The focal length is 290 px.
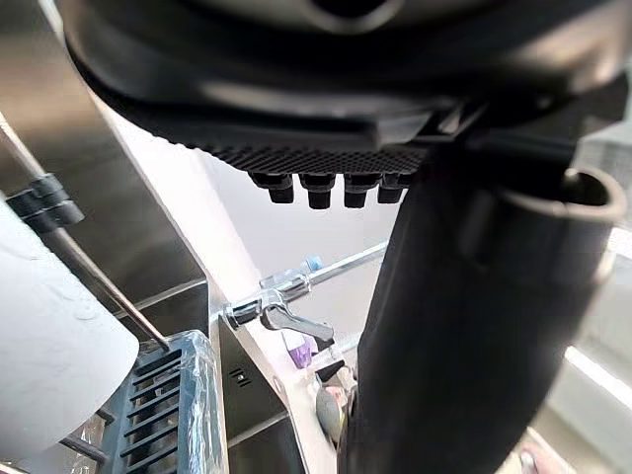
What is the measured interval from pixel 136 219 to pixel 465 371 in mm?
408

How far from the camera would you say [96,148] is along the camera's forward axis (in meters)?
0.309

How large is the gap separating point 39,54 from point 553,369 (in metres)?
0.423

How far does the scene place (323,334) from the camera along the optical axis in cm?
44.5

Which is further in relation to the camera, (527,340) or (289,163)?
(289,163)

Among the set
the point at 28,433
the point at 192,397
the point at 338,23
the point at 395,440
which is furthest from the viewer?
the point at 192,397

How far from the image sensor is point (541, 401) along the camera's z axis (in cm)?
4.9

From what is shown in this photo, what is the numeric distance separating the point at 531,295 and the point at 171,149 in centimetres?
75.6

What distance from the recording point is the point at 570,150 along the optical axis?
43mm

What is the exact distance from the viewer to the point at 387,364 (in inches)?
2.36

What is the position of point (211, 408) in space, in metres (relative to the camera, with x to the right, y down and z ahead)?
(-0.104, 0.135, 0.253)

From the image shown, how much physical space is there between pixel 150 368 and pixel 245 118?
0.316 m

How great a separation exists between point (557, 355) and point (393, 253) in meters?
0.032

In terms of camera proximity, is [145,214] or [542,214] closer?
[542,214]

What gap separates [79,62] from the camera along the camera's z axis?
4.3 centimetres

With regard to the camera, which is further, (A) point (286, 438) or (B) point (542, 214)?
(A) point (286, 438)

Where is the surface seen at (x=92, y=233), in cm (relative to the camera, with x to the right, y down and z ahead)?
(-27.9, -2.2, 33.8)

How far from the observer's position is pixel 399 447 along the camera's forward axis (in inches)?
2.38

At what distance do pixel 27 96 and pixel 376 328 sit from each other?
1.295 feet

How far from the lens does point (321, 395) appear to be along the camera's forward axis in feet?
3.027

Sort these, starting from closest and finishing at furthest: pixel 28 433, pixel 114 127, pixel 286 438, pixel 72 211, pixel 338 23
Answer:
pixel 338 23
pixel 28 433
pixel 72 211
pixel 114 127
pixel 286 438

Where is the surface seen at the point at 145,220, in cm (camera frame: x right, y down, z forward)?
(-23.2, -3.9, 36.3)

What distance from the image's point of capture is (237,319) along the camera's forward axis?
449 millimetres
